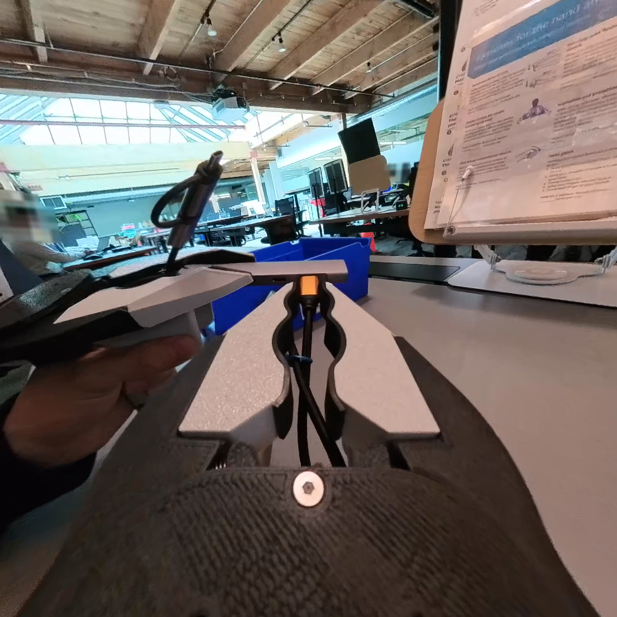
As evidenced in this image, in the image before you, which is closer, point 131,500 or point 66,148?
point 131,500

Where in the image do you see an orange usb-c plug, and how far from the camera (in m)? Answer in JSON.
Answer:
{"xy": [307, 286], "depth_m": 0.143}

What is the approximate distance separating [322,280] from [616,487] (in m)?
0.205

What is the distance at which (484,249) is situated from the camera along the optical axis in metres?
0.443

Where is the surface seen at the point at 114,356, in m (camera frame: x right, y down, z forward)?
(-0.116, 0.029, 0.154)

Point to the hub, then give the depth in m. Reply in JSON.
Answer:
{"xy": [297, 268], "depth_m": 0.158}

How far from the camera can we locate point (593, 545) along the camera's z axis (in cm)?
12.8

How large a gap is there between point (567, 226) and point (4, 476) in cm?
51.0

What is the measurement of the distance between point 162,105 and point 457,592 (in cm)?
662.6

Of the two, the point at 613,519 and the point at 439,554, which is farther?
the point at 613,519

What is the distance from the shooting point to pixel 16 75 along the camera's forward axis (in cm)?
335.0

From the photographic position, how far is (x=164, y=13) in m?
3.113

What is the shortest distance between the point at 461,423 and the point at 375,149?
208.8 centimetres

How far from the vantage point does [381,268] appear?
24.38 inches

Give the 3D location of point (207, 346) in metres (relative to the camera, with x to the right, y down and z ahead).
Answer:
(-0.035, 0.013, 0.089)

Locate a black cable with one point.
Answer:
(307, 384)

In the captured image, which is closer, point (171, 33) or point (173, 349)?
point (173, 349)

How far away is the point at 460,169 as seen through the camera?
1.234 feet

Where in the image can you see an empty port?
(279, 280)

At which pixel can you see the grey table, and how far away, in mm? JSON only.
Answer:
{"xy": [500, 367], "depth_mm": 250}

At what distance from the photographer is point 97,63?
151.67 inches

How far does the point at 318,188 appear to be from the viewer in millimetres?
3066
